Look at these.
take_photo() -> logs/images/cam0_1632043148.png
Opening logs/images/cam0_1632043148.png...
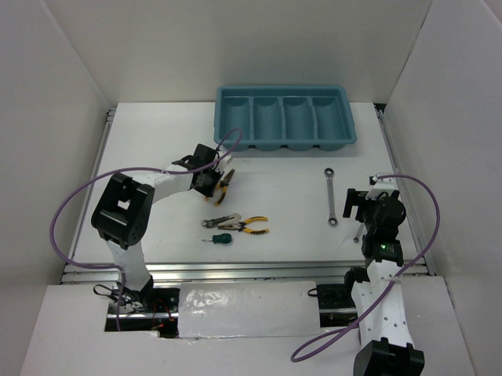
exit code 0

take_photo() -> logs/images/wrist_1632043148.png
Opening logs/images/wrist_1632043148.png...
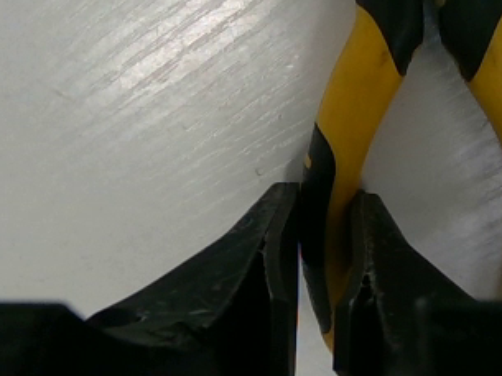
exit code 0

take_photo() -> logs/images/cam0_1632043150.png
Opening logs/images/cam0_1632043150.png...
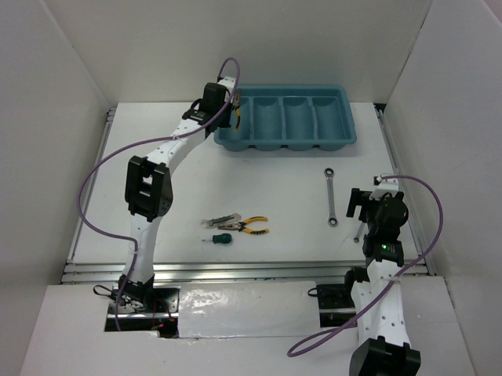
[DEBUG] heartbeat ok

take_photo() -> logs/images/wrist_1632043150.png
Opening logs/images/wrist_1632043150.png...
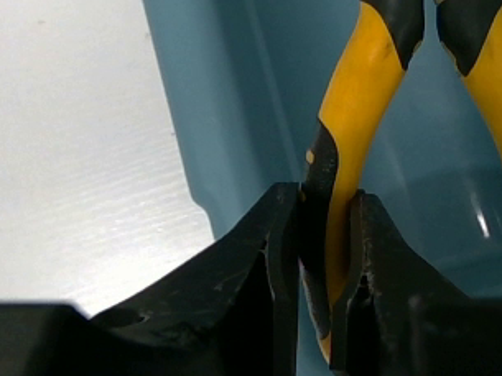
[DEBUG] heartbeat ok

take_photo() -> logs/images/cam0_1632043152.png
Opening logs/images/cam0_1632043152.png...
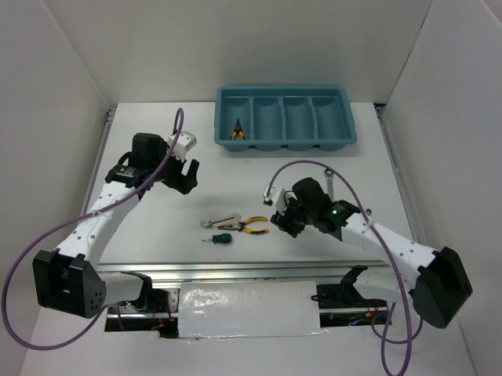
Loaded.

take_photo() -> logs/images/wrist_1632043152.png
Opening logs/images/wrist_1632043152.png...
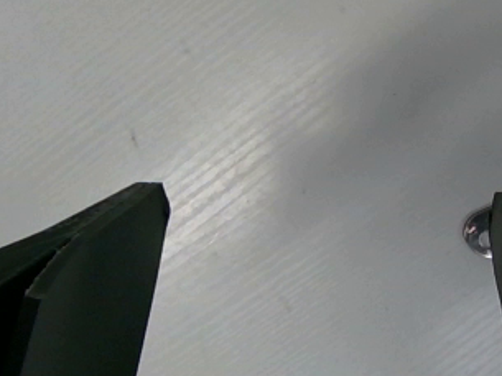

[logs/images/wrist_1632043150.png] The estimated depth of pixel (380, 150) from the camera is 27.2 cm.
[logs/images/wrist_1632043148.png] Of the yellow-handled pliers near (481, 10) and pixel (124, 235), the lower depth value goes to the yellow-handled pliers near (481, 10).
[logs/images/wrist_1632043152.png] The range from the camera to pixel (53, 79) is 32.9 cm.
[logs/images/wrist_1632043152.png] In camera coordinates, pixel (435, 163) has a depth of 30.6 cm.
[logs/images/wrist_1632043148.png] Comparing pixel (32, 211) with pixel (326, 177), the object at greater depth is pixel (32, 211).
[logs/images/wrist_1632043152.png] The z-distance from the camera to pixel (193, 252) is 33.0 cm.
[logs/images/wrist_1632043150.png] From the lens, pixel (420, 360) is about 3.4 cm away.
